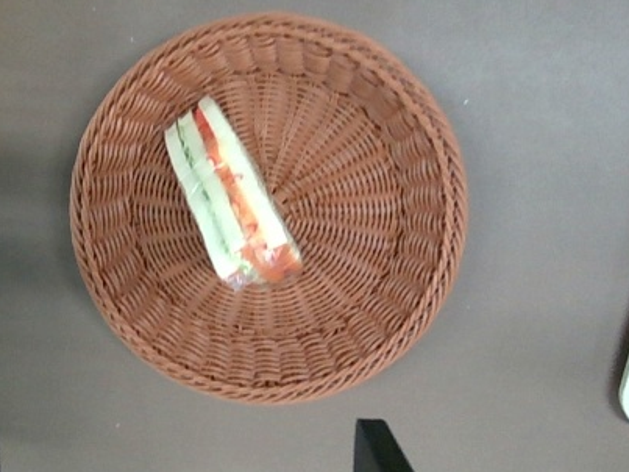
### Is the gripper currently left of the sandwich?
yes

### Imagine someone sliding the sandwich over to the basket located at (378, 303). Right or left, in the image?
right

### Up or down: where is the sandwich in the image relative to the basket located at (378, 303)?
up

